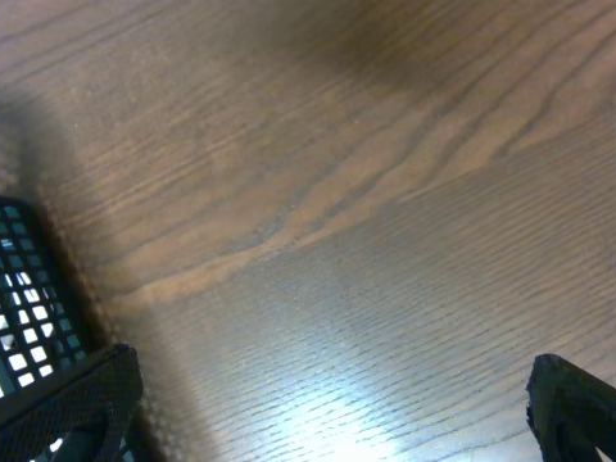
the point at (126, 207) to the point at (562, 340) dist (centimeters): 30.5
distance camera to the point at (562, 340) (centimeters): 25.1
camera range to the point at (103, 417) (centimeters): 8.7
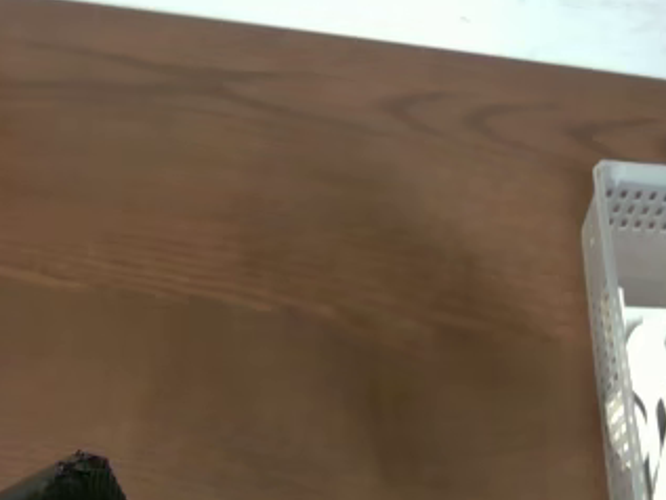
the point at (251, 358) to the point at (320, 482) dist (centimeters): 11.6
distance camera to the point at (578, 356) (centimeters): 55.9
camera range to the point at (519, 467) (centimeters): 51.4
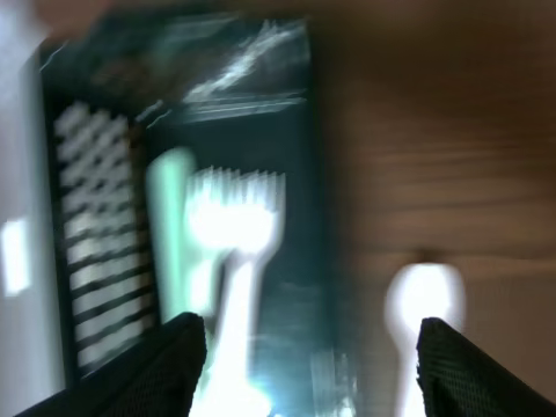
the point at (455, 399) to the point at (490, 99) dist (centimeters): 21.2
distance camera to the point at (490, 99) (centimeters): 22.6
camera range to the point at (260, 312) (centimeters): 23.9
